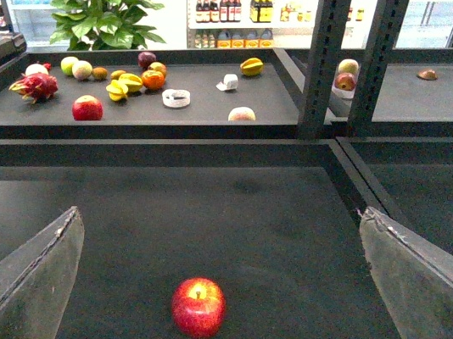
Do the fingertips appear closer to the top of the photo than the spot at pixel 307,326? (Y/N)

Y

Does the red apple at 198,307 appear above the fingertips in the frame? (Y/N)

N

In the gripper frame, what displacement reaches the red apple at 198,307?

right 0.7 cm / down 35.7 cm / forward 20.6 cm

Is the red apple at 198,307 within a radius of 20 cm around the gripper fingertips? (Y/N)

N

